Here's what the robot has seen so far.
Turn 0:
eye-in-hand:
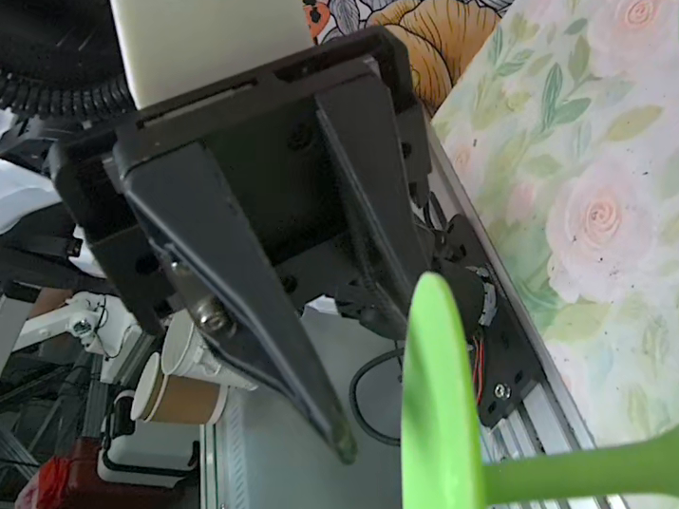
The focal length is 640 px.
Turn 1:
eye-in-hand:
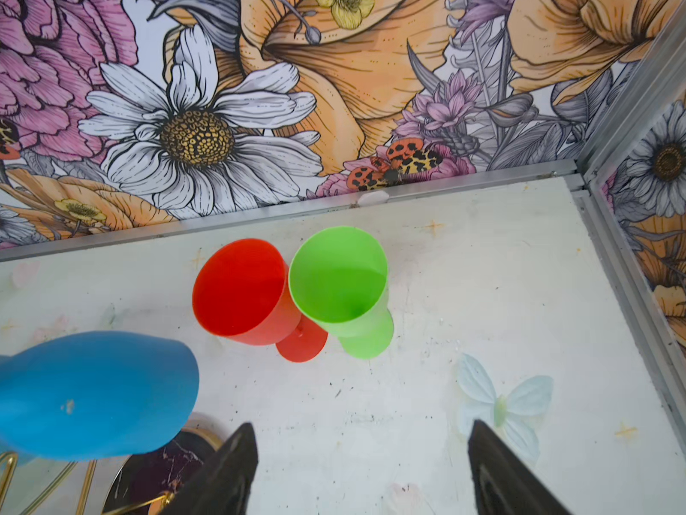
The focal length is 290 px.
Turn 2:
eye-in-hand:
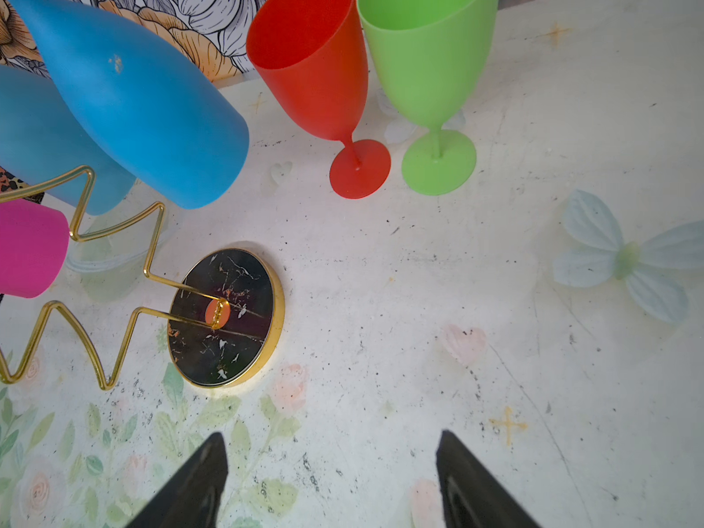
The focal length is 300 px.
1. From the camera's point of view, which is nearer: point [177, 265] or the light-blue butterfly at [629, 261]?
The light-blue butterfly at [629, 261]
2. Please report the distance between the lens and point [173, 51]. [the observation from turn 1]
31.9 cm
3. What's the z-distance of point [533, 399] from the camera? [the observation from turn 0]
49.4 cm
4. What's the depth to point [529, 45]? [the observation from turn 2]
34.5 cm
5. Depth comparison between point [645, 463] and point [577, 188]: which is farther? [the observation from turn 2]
Point [577, 188]
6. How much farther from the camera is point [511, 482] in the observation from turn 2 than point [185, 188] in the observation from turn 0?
6.1 cm
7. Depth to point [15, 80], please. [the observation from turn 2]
19.2 cm
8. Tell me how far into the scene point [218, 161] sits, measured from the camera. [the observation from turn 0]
17.9 cm
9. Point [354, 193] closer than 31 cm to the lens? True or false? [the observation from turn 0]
True
